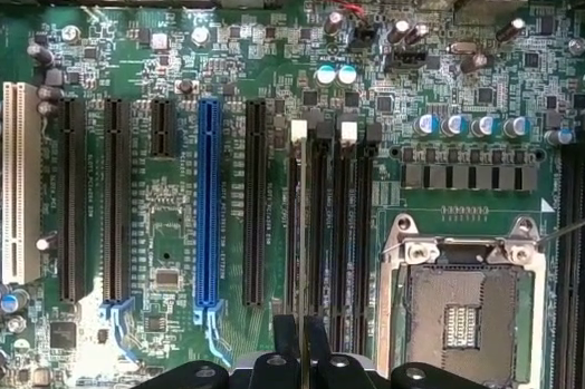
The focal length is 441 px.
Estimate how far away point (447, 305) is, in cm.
19.9
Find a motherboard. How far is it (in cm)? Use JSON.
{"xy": [165, 79], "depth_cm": 19.8}
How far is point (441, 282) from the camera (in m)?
0.199
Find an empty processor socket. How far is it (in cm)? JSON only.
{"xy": [461, 313], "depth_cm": 20.0}
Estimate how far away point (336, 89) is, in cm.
19.8
